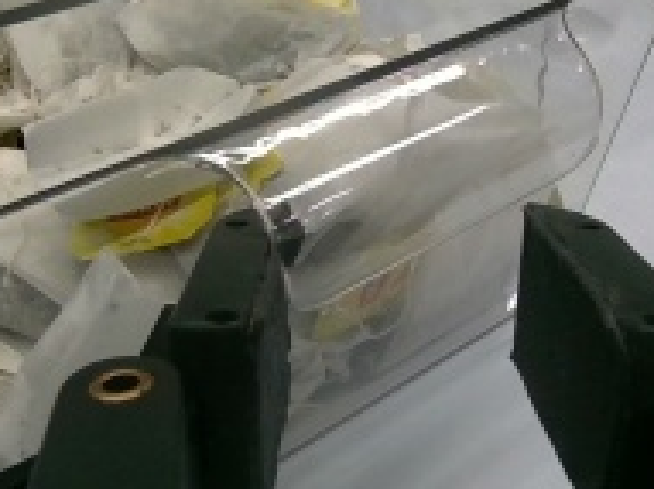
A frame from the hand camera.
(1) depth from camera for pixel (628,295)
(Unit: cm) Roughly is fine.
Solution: 8
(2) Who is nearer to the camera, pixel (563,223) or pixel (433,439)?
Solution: pixel (563,223)
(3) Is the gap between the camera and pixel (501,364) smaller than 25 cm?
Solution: yes
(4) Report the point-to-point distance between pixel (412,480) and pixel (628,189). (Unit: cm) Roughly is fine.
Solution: 13
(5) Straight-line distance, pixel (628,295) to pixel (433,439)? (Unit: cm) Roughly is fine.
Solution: 11
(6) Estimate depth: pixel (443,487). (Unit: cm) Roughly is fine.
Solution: 17
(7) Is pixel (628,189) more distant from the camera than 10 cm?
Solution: yes
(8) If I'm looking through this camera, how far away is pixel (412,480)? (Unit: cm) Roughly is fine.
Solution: 17
